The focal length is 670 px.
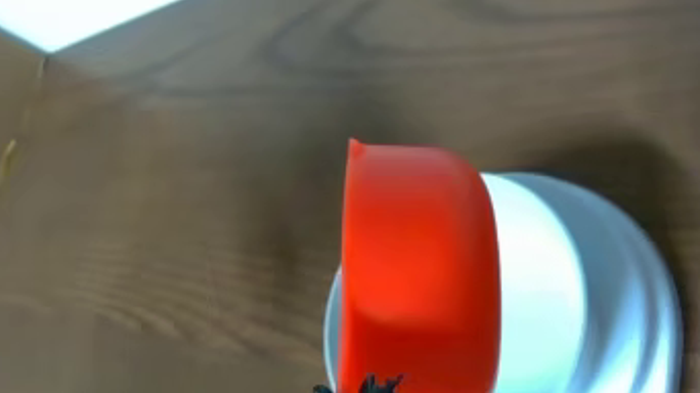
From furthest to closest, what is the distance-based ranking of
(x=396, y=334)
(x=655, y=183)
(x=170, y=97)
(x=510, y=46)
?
(x=170, y=97), (x=510, y=46), (x=655, y=183), (x=396, y=334)

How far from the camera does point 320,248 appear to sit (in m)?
0.443

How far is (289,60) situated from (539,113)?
0.790 feet

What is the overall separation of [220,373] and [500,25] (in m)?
0.297

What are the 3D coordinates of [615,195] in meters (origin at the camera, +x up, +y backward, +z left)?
(0.000, -0.325, -0.128)

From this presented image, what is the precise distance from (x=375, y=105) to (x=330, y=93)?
5.0 centimetres

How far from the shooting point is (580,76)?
1.189 feet

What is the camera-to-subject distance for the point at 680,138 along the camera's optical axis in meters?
0.315

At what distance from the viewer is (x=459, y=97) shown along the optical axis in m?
0.412

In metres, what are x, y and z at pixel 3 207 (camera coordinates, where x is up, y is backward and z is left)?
(-0.015, -0.842, 0.448)

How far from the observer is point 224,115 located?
1.904 ft

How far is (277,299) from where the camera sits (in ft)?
1.480

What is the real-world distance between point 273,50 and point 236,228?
16.0cm

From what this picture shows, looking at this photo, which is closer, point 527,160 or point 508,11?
point 527,160

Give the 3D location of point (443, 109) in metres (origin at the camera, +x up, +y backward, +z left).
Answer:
(0.054, -0.418, -0.058)

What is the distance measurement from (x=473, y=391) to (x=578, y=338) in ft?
0.416

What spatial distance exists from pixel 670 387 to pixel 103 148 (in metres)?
0.610

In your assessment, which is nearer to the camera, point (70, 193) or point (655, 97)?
point (655, 97)

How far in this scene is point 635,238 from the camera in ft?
0.934

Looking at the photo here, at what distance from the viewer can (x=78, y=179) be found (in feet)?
2.382

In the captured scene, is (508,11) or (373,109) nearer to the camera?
(508,11)

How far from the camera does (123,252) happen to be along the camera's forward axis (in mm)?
607

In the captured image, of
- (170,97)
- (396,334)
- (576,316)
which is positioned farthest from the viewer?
(170,97)
